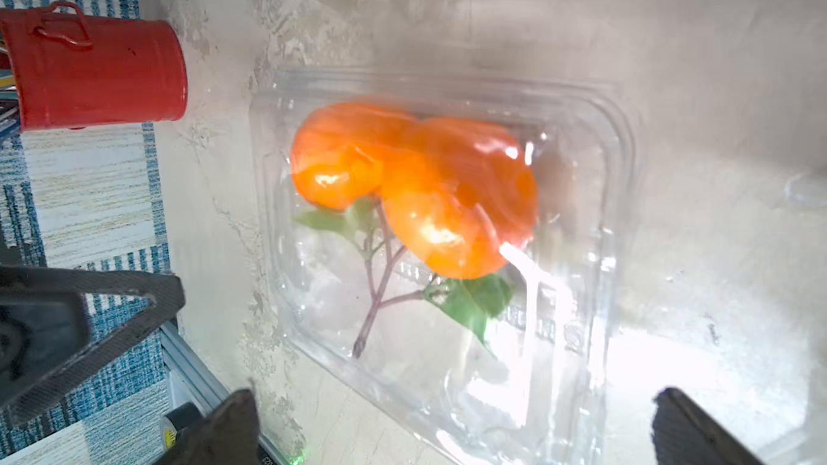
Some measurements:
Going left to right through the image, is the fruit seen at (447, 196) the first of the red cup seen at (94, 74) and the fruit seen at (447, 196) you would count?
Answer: no
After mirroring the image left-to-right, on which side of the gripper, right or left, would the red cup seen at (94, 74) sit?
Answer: right
